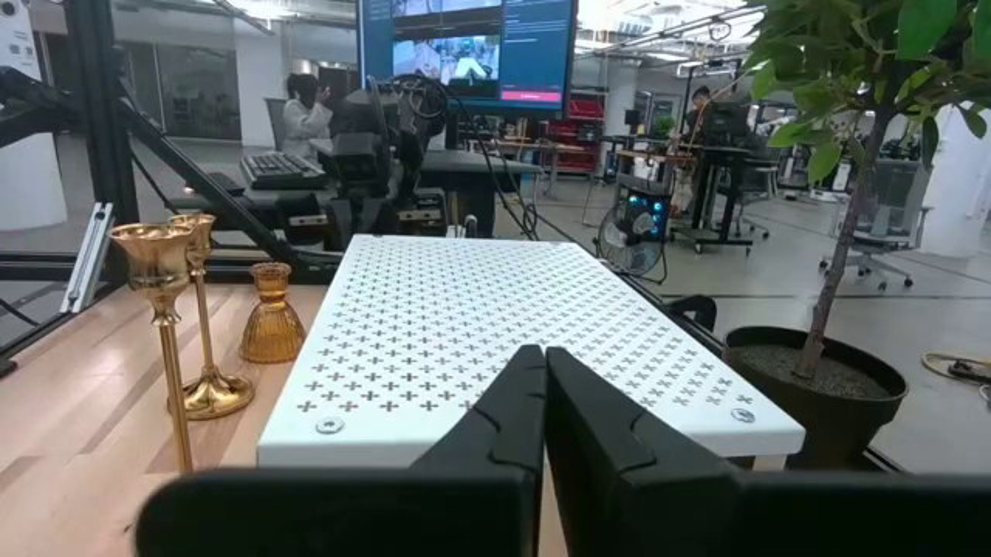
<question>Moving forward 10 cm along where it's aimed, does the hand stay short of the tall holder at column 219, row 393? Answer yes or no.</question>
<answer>Yes.</answer>
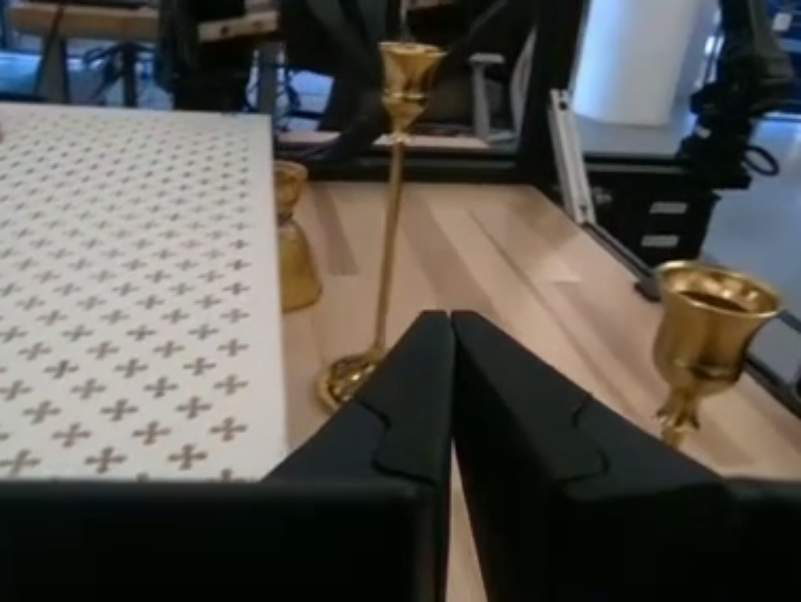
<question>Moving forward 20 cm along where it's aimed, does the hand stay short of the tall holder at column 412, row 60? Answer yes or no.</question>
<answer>Yes.</answer>
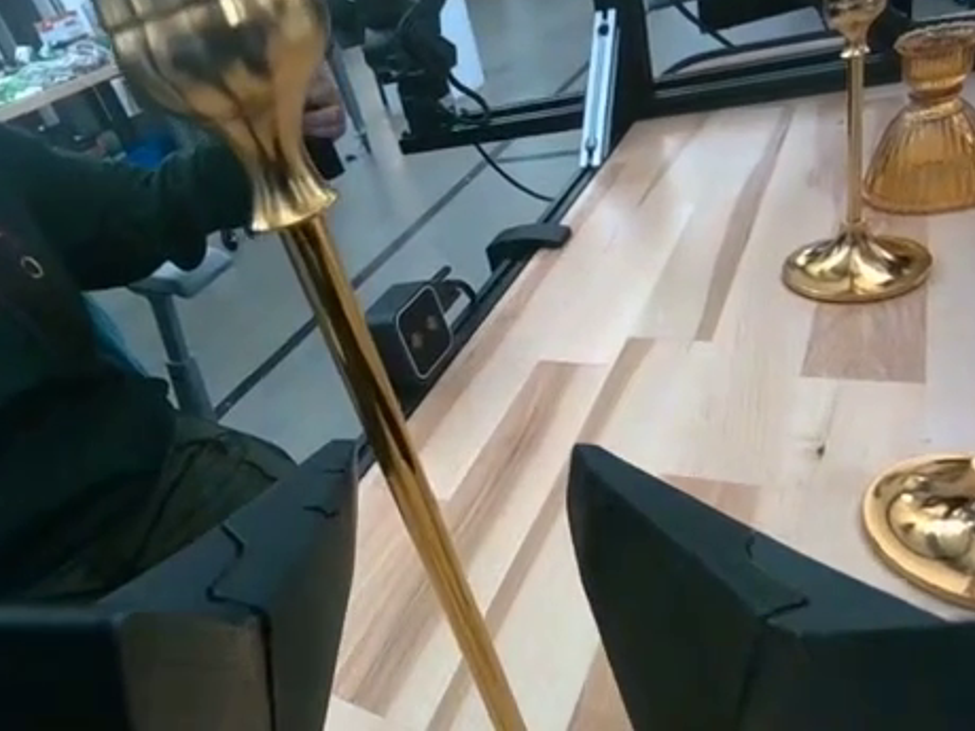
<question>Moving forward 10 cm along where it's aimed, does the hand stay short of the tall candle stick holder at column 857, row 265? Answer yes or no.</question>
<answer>Yes.</answer>
